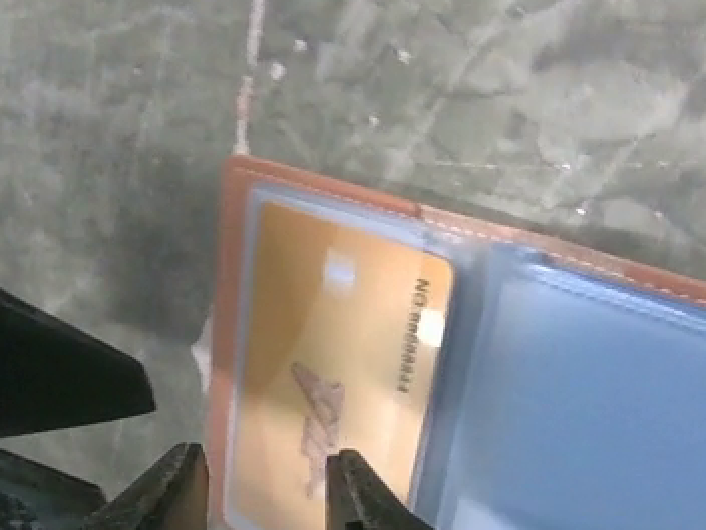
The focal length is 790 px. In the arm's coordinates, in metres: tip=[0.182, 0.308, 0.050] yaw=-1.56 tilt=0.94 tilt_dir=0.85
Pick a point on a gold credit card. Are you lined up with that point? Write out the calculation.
Gold credit card: at (349, 306)
Going straight down, the gripper lands at: (382, 413)
Offset right in the picture ≈ -0.010 m
Offset up in the picture ≈ 0.022 m
Picture right, in the arm's axes = (cos(yaw), sin(yaw)) = (cos(-1.56), sin(-1.56)) = (0.011, -1.000)
Picture up, in the arm's axes = (-sin(yaw), cos(yaw)) = (1.000, 0.011)
Move = offset right × picture right + offset up × picture up = -0.010 × (0.011, -1.000) + 0.022 × (1.000, 0.011) = (0.022, 0.010) m
Goal = tip + move = (0.182, 0.308) + (0.022, 0.010) = (0.204, 0.318) m
Distance to move = √(0.022² + 0.010²) = 0.024 m
Lined up (within 0.02 m)? 0.024 ≥ 0.02, so no
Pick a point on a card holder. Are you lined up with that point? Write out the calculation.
Card holder: at (622, 422)
Going straight down, the gripper lands at: (382, 413)
Offset right in the picture ≈ 0.050 m
Offset up in the picture ≈ 0.012 m
Picture right, in the arm's axes = (cos(yaw), sin(yaw)) = (cos(-1.56), sin(-1.56)) = (0.011, -1.000)
Picture up, in the arm's axes = (-sin(yaw), cos(yaw)) = (1.000, 0.011)
Move = offset right × picture right + offset up × picture up = 0.050 × (0.011, -1.000) + 0.012 × (1.000, 0.011) = (0.013, -0.050) m
Goal = tip + move = (0.182, 0.308) + (0.013, -0.050) = (0.195, 0.258) m
Distance to move = √(0.013² + (-0.050)²) = 0.052 m
Lined up (within 0.02 m)? 0.052 ≥ 0.02, so no
